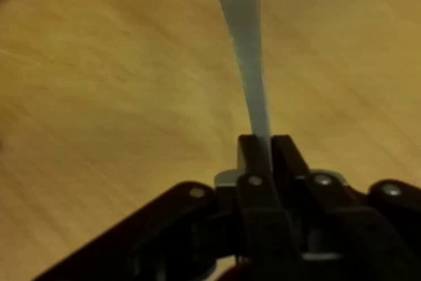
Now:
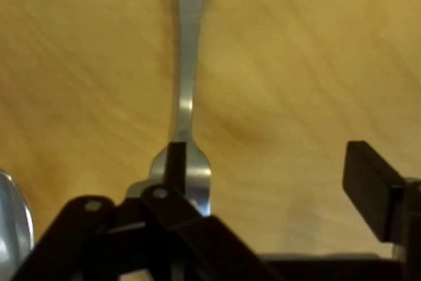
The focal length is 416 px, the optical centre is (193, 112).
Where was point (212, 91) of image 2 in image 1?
hidden
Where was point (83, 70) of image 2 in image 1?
hidden
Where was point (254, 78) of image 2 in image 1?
hidden
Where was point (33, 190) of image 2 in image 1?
out of view
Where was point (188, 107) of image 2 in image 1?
hidden
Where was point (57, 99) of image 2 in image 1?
hidden
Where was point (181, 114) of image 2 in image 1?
hidden
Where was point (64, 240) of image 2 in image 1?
on the gripper
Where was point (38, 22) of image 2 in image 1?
[100, 163]
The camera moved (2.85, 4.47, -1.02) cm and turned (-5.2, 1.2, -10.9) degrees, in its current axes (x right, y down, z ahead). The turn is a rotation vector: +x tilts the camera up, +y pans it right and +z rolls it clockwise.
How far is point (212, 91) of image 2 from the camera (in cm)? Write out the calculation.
Match in image 1: hidden, so can't triangulate
Estimated depth ~ 20.3 cm
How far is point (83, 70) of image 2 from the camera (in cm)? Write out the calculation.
Match in image 1: hidden, so can't triangulate
Estimated depth ~ 21.2 cm
